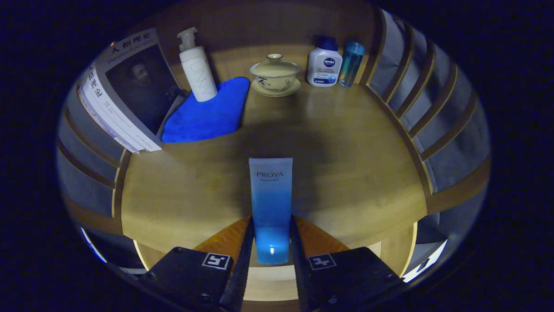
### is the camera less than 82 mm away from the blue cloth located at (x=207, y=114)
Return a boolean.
False

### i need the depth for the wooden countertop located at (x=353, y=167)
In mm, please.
Relative to the camera, the wooden countertop located at (x=353, y=167) sits at a depth of 167 mm.

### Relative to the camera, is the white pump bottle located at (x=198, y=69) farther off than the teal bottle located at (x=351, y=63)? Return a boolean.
False

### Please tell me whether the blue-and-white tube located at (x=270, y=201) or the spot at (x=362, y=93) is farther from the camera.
Comparing the blue-and-white tube located at (x=270, y=201) with the spot at (x=362, y=93), the object at greater depth is the spot at (x=362, y=93).

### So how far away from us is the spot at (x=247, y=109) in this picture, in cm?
Along the camera's viewing axis, the spot at (x=247, y=109) is 22.5 cm out.

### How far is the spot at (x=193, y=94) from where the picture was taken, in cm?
The estimated depth of the spot at (x=193, y=94) from the camera is 23.9 cm.

